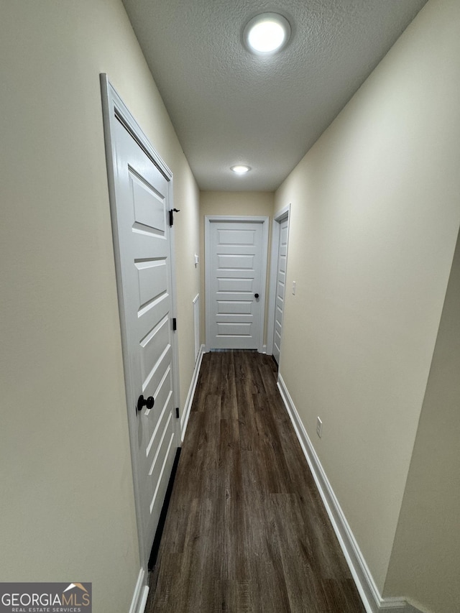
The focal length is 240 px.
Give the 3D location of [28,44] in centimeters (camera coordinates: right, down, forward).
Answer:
(-39, -51, 46)

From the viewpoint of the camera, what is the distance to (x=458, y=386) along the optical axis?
0.81 metres

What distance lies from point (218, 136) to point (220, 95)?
1.54 ft

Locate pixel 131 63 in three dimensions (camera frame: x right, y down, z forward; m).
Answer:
(-0.39, -0.95, 0.92)

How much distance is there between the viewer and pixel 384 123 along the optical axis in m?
1.05

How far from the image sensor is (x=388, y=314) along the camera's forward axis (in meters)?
1.00

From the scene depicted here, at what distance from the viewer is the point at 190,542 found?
1.30 metres

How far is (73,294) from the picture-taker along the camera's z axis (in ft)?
1.97

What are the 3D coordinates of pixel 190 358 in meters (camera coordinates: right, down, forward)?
(-0.43, 0.57, 2.57)

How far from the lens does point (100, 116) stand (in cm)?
72

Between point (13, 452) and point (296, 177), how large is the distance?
269cm

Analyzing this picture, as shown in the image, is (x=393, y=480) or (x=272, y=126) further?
(x=272, y=126)

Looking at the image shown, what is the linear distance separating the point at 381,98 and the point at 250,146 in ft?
3.44

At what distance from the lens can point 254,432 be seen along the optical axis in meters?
2.12

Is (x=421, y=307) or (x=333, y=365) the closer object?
(x=421, y=307)

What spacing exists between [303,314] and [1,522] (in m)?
2.02

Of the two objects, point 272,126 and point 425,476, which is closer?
point 425,476

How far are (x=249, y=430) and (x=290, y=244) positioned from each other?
6.20 ft

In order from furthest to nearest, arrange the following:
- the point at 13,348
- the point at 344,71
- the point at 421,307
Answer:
the point at 344,71 → the point at 421,307 → the point at 13,348

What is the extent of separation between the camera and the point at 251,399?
2.64 metres

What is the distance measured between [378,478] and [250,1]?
1.90 m

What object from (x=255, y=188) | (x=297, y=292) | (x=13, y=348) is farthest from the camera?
(x=255, y=188)

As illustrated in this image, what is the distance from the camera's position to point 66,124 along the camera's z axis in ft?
1.87
